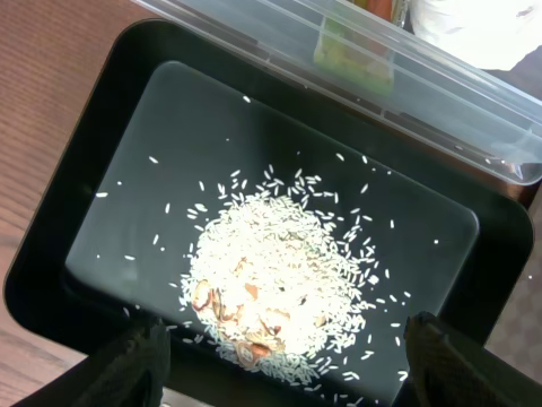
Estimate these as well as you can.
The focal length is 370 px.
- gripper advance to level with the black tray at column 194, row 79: 175 millimetres
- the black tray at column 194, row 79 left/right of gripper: left
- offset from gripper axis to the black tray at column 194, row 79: 57 millimetres to the left and 40 millimetres up
